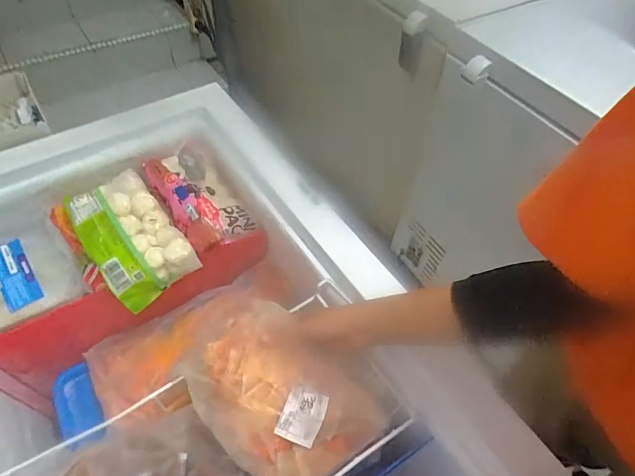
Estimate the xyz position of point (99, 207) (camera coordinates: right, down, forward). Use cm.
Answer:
(-34.5, -4.8, 65.8)

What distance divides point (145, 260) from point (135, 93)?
120.2cm

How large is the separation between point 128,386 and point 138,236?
9.52 inches

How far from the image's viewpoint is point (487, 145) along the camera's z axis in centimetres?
107.8

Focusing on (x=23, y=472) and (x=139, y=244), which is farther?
(x=139, y=244)

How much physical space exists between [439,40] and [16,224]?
0.917 metres

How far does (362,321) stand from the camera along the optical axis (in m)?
0.485

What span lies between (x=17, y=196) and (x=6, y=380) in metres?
0.297

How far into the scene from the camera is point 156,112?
758 millimetres

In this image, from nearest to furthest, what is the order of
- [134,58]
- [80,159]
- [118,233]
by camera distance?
[118,233] < [80,159] < [134,58]

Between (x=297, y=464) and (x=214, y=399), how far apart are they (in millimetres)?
116

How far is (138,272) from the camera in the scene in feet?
2.025

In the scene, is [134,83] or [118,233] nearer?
[118,233]

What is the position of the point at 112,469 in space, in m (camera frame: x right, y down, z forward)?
(-0.213, 0.240, 0.429)

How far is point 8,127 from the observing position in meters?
0.744

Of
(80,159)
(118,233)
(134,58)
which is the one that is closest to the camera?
(118,233)

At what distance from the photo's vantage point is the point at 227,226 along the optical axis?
2.281 ft

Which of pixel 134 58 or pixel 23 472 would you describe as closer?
pixel 23 472

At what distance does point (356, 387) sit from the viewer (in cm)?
51.3

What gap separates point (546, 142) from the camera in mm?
1065

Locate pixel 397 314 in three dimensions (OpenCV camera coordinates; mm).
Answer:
(91, 87, 474)

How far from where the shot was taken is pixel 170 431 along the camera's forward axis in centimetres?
47.8

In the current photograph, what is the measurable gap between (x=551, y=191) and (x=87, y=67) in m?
1.613
